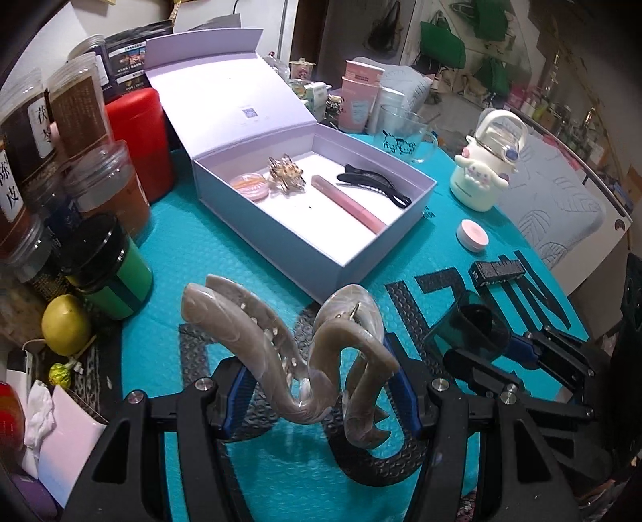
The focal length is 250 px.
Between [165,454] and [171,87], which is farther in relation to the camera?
[171,87]

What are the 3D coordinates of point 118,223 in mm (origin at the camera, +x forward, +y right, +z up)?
(149, -165, 39)

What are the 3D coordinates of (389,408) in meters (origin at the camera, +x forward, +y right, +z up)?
(0.167, 0.055, -0.108)

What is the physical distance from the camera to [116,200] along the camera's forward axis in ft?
0.578

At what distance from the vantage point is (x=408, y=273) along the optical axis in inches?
10.13

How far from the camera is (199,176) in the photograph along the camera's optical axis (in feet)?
0.817

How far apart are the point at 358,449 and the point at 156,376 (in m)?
0.166

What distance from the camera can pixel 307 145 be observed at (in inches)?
14.96

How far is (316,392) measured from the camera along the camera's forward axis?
10.1 cm

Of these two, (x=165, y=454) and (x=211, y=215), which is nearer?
(x=165, y=454)

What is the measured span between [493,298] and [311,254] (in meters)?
0.242

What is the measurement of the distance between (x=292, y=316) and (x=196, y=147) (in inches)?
9.00

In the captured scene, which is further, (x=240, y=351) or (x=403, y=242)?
(x=403, y=242)

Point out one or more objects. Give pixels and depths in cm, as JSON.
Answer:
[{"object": "pink compact", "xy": [251, 185], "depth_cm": 29.2}, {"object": "counter", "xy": [225, 257], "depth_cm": 23.5}, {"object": "box", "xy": [361, 259], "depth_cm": 20.1}]

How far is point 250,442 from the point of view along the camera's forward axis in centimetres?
13.7

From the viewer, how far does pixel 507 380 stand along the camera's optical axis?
0.310ft

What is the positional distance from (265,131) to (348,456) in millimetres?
380

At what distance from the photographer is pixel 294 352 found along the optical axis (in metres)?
0.109
